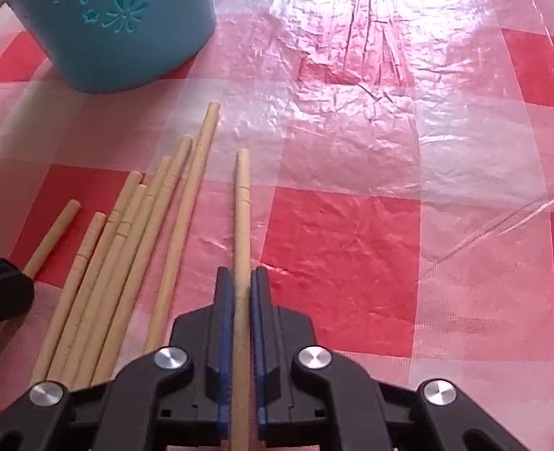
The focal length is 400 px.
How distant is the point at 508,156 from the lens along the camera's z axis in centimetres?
14.2

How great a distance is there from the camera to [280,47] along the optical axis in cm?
18.6

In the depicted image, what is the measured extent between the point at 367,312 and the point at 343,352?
0.60 inches

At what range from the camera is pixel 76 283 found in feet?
0.456

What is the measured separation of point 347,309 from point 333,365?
47 millimetres

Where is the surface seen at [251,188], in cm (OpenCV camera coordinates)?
(-1.0, -1.4, 15.2)

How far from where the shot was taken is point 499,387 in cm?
10.7

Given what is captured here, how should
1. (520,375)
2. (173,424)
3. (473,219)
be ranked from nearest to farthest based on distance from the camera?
(173,424), (520,375), (473,219)

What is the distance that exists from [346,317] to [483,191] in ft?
0.234

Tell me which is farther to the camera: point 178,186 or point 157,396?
point 178,186

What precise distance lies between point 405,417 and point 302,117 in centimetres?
12.5

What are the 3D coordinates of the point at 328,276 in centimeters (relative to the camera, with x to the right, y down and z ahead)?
(1.7, 1.7, 13.3)

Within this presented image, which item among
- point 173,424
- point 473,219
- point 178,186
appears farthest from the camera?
point 178,186

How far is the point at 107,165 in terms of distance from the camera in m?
0.165

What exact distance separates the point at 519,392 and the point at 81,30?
0.724 ft

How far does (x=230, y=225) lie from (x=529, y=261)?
112 mm

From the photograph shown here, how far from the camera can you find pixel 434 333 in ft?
0.390

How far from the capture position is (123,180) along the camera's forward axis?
0.527 feet

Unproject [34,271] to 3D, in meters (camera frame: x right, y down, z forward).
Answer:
(-0.099, 0.021, 0.142)

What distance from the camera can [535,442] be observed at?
0.095 m

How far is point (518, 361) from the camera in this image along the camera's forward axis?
0.109m

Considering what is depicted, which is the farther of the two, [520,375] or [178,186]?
[178,186]
